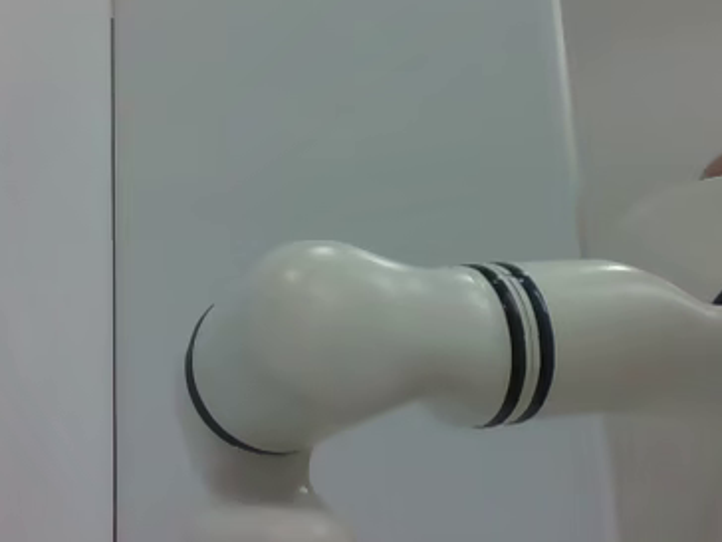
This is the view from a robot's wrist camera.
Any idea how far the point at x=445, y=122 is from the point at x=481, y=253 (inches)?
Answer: 4.6 in.
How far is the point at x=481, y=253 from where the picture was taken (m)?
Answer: 0.975 m.
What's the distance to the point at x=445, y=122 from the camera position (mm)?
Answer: 1002 mm.
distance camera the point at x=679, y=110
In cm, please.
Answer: 205.9 cm.
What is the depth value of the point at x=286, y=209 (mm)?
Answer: 1009 mm.
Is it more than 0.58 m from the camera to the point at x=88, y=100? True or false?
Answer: True.
